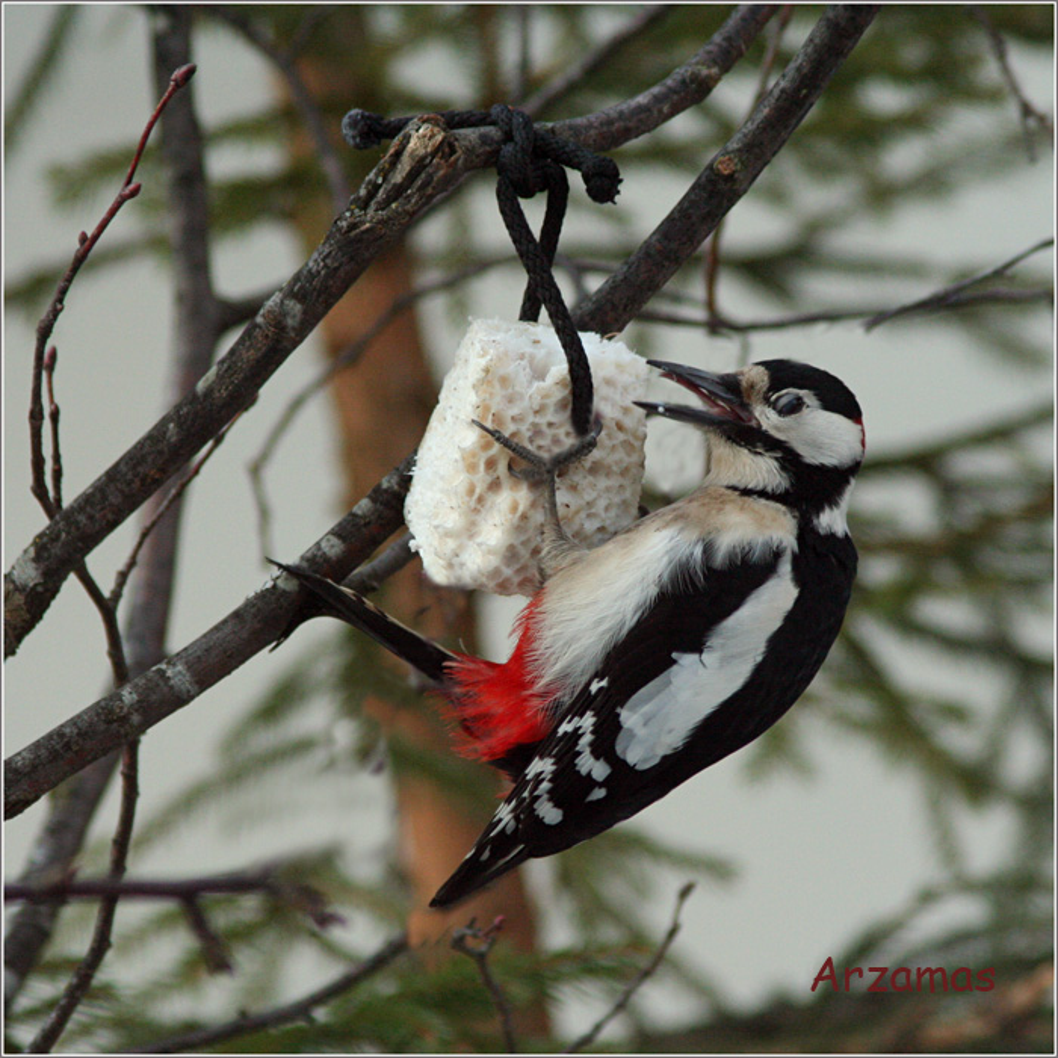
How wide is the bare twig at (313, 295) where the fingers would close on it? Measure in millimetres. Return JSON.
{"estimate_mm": 13}

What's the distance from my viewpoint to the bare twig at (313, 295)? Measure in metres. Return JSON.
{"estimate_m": 0.442}

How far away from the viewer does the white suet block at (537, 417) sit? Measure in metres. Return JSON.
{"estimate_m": 0.470}

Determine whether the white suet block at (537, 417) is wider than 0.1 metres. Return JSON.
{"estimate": false}

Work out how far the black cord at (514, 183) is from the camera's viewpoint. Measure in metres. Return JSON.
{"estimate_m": 0.451}

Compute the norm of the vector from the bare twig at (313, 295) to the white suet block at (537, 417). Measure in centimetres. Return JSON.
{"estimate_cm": 7.1}

